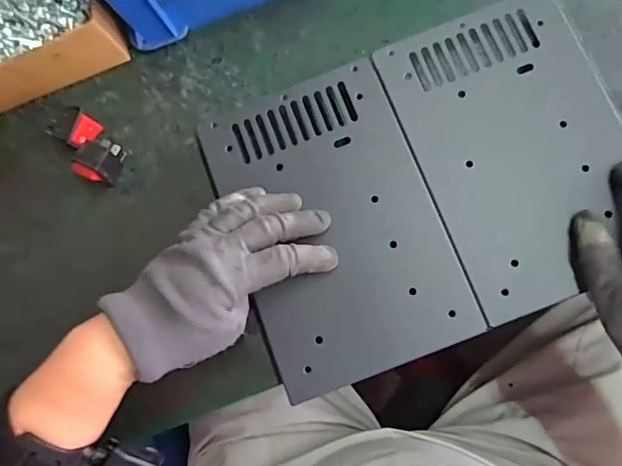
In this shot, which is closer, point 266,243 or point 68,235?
point 266,243

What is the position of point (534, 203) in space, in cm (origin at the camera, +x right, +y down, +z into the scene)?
(16.3, -2.2, 34.9)

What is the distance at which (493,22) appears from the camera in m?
0.38

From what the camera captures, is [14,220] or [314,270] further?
[14,220]

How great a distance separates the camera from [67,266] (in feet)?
1.32

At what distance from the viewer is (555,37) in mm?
371

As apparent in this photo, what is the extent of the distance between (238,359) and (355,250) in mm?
122

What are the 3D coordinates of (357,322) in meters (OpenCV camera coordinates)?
(0.034, 0.065, 0.352)

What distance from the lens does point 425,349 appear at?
0.34 meters

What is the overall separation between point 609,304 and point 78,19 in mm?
436

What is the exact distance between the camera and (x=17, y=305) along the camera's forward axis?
1.324ft

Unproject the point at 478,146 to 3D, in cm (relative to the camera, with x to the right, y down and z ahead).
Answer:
(12.6, -6.5, 36.2)

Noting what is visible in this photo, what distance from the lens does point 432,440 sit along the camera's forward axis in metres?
0.47

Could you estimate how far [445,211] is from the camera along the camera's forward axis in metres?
0.36

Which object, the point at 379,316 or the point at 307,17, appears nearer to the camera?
the point at 379,316

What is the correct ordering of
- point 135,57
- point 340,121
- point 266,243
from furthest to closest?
point 135,57
point 340,121
point 266,243

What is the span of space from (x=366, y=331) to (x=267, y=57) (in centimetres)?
24.1

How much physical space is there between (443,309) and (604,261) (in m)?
0.11

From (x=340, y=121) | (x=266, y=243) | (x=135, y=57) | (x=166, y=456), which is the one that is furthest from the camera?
(x=166, y=456)

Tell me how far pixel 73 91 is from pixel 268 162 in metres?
0.19

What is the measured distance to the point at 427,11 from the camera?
40.2 centimetres

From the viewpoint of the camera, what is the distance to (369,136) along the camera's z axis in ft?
1.23

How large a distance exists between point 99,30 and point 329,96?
185 mm
